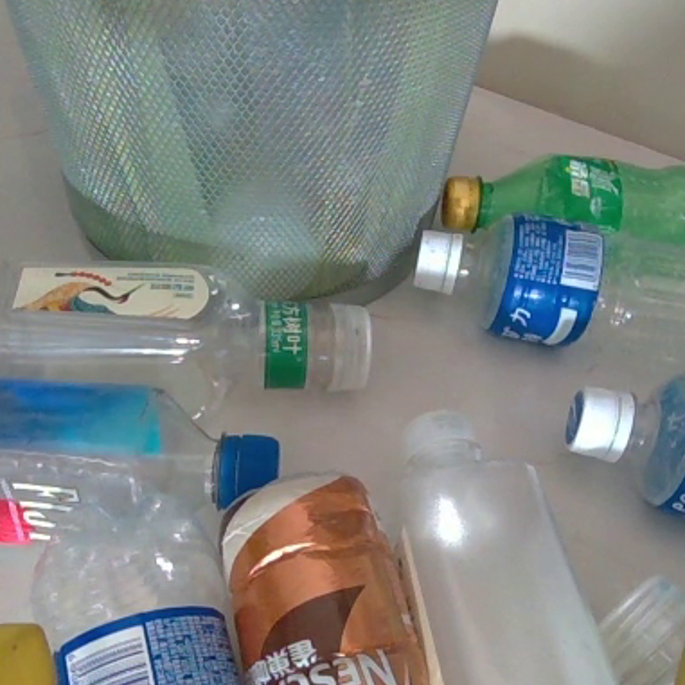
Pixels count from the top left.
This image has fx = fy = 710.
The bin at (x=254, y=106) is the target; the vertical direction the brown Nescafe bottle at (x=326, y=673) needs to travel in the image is up.
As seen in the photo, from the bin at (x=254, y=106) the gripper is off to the right.
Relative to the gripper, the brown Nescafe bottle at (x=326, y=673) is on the left.
